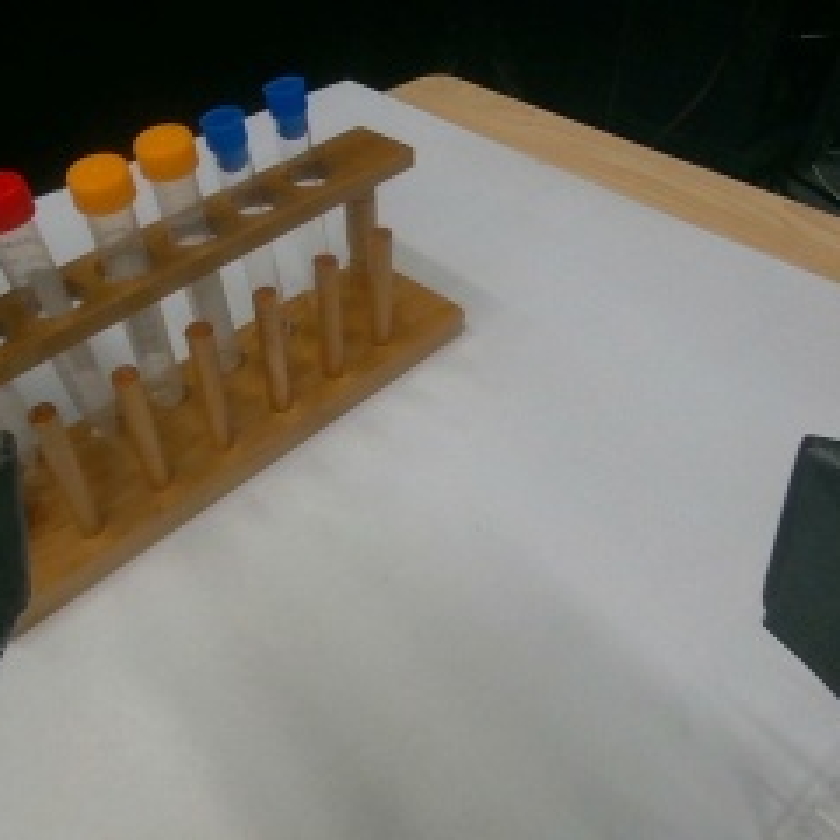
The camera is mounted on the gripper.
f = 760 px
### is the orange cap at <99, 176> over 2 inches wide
No

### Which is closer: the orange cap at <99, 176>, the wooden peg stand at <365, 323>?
Going with the orange cap.

